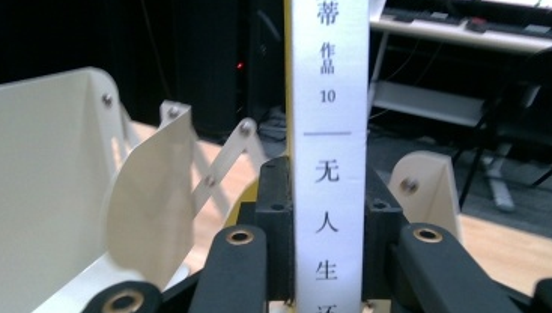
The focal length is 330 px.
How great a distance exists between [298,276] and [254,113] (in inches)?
66.52

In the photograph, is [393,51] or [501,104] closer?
[501,104]

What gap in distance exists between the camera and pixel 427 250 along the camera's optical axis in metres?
0.06

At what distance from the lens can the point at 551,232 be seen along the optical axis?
1.41 meters

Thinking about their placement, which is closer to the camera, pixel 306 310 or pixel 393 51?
pixel 306 310

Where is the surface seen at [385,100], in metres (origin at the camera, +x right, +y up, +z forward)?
(0.623, 0.320, 1.837)

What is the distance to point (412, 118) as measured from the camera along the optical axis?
6.722 feet

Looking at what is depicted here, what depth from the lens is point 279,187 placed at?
0.288 feet

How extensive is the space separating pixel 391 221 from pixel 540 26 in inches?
77.96

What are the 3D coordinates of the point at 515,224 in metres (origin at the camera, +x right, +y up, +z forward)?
(1.083, -0.310, 1.436)

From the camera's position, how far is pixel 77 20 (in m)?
1.26

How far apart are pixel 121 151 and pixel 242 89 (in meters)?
1.39

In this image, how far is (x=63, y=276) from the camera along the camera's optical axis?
0.27m

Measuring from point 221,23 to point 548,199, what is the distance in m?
1.81

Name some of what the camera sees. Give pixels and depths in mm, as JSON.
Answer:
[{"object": "plate", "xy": [33, 197], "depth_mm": 233}]

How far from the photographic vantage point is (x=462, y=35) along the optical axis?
1.26 metres

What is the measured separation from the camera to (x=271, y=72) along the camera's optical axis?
5.810 ft

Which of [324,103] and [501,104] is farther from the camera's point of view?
[501,104]
